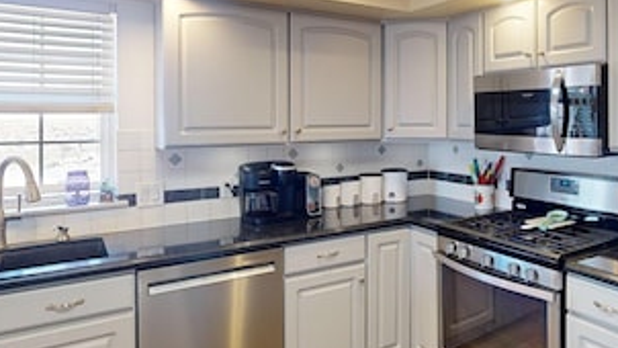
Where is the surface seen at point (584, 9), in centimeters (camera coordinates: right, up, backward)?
(125, 74, -208)

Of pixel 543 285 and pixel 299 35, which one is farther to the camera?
pixel 299 35

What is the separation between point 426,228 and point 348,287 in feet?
1.69

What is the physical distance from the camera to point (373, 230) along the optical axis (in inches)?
112

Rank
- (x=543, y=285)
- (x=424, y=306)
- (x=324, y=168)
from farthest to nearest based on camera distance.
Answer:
(x=324, y=168)
(x=424, y=306)
(x=543, y=285)

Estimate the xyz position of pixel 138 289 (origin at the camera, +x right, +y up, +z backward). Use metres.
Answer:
(-0.67, -0.46, -2.39)

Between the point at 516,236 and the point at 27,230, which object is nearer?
the point at 516,236

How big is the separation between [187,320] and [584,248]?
5.70 feet

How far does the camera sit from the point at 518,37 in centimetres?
245

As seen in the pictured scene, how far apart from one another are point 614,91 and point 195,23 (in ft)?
6.68

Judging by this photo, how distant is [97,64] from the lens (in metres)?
2.90

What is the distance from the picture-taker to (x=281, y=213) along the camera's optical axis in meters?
3.06

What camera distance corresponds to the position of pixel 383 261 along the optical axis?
2.89 meters

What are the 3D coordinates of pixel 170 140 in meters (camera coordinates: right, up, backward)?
(-0.64, 0.18, -2.72)

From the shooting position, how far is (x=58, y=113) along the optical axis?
113 inches

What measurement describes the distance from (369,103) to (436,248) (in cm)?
99

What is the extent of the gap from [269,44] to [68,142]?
1.12 metres

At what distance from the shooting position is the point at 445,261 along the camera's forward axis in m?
2.61

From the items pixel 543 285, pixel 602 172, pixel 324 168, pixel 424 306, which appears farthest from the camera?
pixel 324 168

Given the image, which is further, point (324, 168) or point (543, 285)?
point (324, 168)

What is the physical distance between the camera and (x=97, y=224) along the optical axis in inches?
113

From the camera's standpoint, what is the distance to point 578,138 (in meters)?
2.13

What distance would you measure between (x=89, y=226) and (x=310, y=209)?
3.63ft
